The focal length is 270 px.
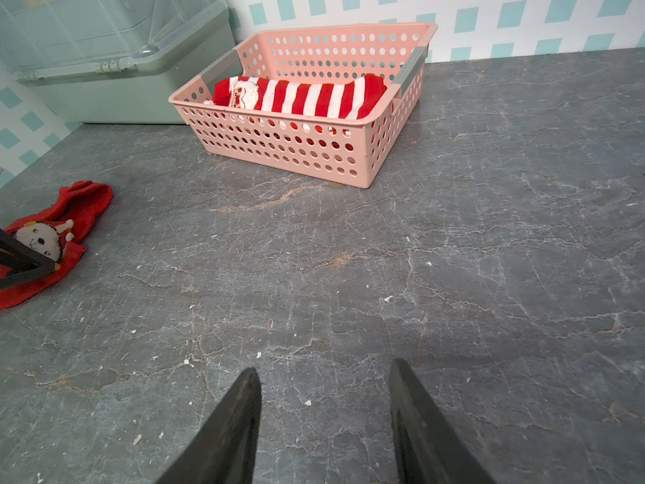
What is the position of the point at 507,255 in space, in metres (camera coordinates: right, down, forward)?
(0.155, 0.010, 0.230)

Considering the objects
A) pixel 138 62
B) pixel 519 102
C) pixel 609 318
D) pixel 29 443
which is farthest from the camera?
pixel 138 62

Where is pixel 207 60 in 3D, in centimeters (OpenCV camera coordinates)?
(-20.6, -30.2, 47.4)

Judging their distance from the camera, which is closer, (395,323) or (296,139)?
(395,323)

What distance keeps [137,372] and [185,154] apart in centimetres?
31.5

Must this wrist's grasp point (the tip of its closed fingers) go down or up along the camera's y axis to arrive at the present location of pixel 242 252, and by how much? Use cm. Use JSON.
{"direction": "up", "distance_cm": 3.8}

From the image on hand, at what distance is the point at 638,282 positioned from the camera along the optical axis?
0.650 feet

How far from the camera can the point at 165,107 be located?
18.18 inches

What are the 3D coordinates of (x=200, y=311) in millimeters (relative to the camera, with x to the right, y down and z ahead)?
(-115, 61, 256)

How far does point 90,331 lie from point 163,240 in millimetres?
110

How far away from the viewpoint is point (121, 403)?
22.1 cm

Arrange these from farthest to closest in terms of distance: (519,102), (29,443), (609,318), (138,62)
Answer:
(138,62)
(519,102)
(29,443)
(609,318)

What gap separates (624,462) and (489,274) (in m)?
0.116

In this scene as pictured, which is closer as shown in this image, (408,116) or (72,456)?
(72,456)

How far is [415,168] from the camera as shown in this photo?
310 millimetres

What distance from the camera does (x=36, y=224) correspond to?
1.066ft

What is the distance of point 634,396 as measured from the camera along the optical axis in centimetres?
16.4

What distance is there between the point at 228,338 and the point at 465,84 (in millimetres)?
436

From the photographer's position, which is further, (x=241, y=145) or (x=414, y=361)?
(x=241, y=145)

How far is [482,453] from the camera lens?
0.163m

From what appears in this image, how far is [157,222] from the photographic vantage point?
1.141 ft

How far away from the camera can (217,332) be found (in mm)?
241

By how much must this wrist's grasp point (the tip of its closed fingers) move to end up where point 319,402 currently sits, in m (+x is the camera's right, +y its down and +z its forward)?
(-0.002, 0.057, 0.098)

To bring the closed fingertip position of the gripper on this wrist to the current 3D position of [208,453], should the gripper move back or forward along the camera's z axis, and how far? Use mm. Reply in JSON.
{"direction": "back", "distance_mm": 30}

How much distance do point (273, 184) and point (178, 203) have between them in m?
0.134

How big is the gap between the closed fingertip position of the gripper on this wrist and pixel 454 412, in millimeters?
128

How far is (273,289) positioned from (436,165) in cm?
22.0
